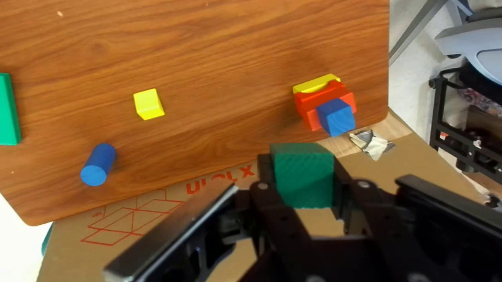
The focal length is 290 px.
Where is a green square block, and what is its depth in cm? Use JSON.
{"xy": [303, 176], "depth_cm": 15.5}
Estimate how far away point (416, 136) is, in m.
0.475
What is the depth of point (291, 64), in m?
0.413
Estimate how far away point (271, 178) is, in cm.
14.0
